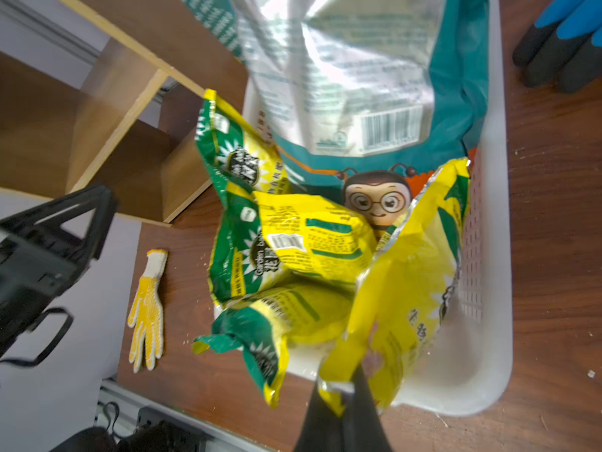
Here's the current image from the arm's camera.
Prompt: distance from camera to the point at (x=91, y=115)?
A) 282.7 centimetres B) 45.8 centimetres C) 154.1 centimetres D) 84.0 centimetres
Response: B

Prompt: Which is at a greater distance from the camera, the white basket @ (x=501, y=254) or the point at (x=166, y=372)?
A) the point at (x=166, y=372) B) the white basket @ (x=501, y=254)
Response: A

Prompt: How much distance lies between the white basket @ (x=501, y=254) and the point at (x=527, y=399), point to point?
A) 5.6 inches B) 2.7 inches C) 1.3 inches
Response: A

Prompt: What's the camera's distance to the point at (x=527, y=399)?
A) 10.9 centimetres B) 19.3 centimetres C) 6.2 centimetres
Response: B

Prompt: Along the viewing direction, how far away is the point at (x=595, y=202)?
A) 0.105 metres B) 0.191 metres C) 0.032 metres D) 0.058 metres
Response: B

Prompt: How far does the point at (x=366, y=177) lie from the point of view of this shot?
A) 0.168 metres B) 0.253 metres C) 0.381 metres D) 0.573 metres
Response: A

